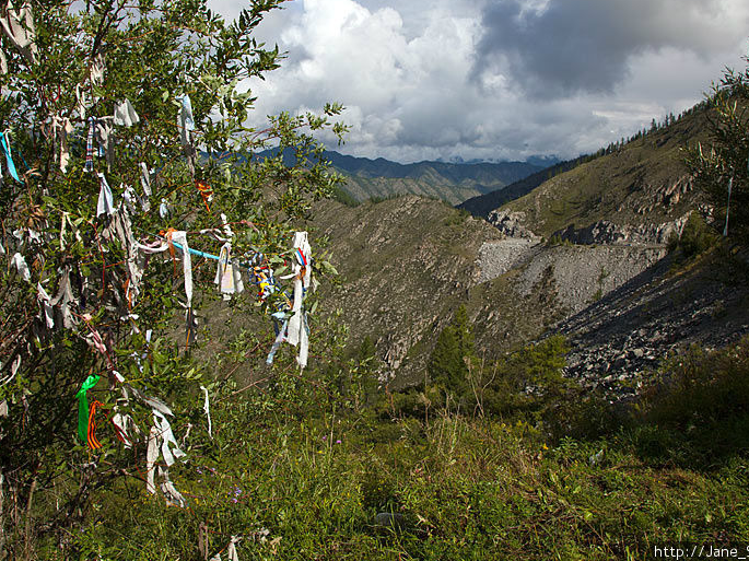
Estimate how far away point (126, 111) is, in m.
3.76
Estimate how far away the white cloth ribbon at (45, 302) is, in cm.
362.1
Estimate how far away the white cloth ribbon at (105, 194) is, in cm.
357.8
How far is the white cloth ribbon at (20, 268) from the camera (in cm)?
369.1
